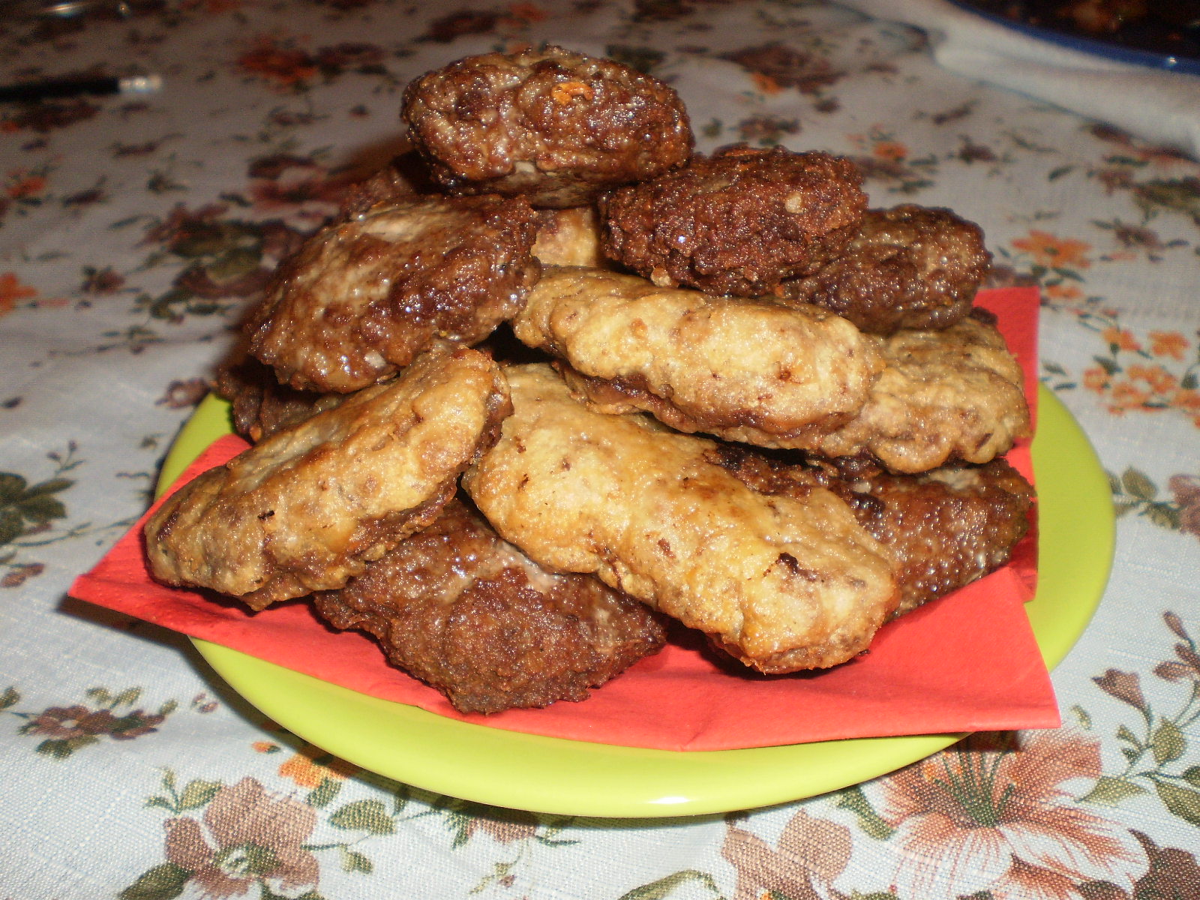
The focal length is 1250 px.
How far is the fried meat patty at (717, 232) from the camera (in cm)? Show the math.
Edge pixels: (607, 247), (867, 200)
Physical size ≈ 5.5 cm
Size in pixels = √((867 - 607)² + (247 - 200)²) = 264 px
Distance = focal length × physical size / size in pixels = 1250 × 5.5 / 264 = 26.0 cm
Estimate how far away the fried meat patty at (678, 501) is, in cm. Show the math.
Edge pixels: (501, 435), (884, 622)
Physical size ≈ 7.9 cm
Size in pixels = √((884 - 501)² + (622 - 435)²) = 426 px
Distance = focal length × physical size / size in pixels = 1250 × 7.9 / 426 = 23.2 cm
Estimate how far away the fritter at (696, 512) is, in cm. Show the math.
Edge pixels: (501, 429), (886, 616)
Physical size ≈ 7.9 cm
Size in pixels = √((886 - 501)² + (616 - 429)²) = 428 px
Distance = focal length × physical size / size in pixels = 1250 × 7.9 / 428 = 23.1 cm
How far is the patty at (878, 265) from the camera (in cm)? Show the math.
Edge pixels: (784, 282), (981, 282)
Physical size ≈ 4.2 cm
Size in pixels = 981 - 784 = 197 px
Distance = focal length × physical size / size in pixels = 1250 × 4.2 / 197 = 26.6 cm
